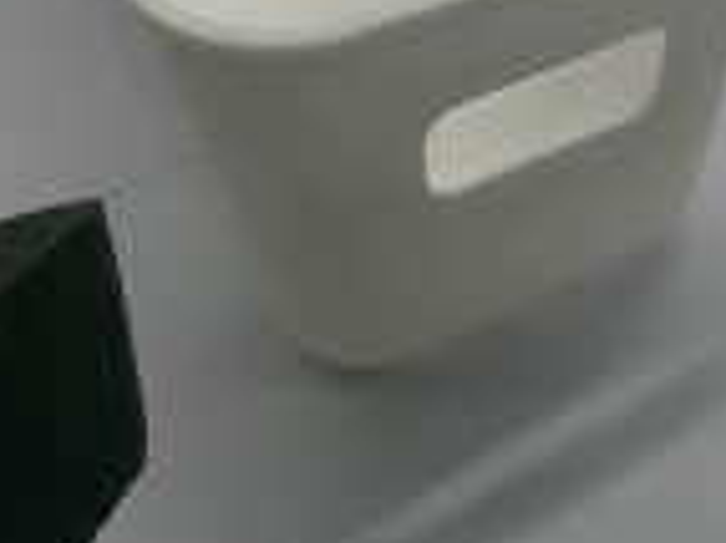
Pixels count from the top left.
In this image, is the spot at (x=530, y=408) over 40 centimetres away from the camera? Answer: No.
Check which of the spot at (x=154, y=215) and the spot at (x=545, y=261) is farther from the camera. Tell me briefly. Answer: Looks like the spot at (x=154, y=215).
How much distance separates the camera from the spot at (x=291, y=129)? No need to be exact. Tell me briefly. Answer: That's 15 centimetres.
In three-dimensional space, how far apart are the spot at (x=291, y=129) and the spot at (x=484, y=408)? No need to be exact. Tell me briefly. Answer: roughly 8 centimetres
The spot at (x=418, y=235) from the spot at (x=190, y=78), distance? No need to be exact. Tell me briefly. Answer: Just about 5 centimetres.
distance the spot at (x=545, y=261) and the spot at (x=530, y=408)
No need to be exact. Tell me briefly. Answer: About 3 centimetres.
